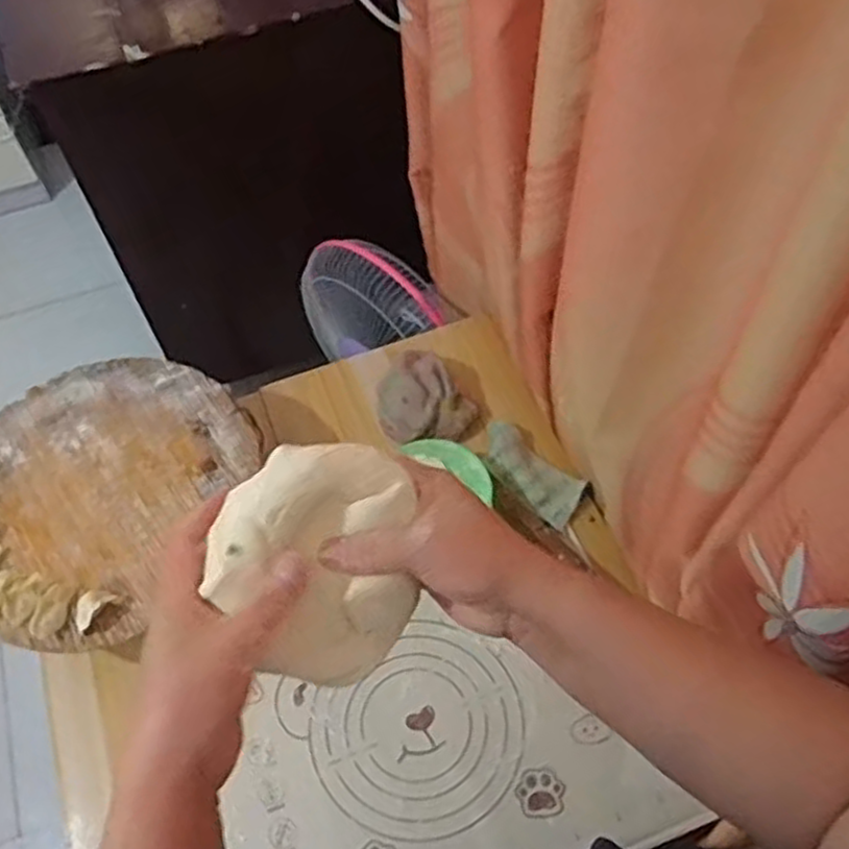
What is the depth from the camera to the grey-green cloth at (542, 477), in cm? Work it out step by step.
Opposite edges: (486, 426), (581, 501)
Physical size across the view: about 15.3 cm
Size in the image = sqrt((581 - 486)^2 + (501 - 426)^2) = 121 px
Focal length: about 770 px
Distance = focal length * physical size / size in the image = 770 * 15.3 / 121 = 97.4 cm
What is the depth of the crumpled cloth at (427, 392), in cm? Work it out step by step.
Opposite edges: (375, 407), (478, 407)
Physical size across the view: about 13.8 cm
Size in the image = 478 - 375 = 103 px
Distance = focal length * physical size / size in the image = 770 * 13.8 / 103 = 103.2 cm
